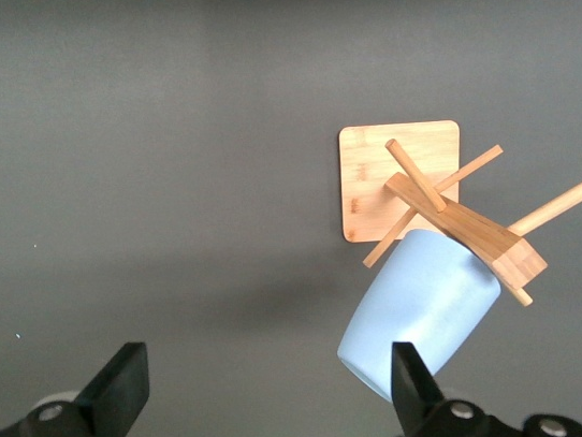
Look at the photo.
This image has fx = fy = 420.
Which is at less depth: the cup @ (420, 317) or the rack @ (463, 224)? the cup
Work out how far the spot at pixel (112, 280) is from the rack @ (463, 224). 0.512 m
Give me the depth of the spot at pixel (90, 315). 0.634 m
the camera and the spot at pixel (112, 280) less than 0.3 m apart? True or false? false
Looking at this photo, what's the depth of the spot at pixel (454, 407)? 0.108 m
Judging from the image, how far is the cup @ (420, 317) from the spot at pixel (581, 380)? 0.559 m
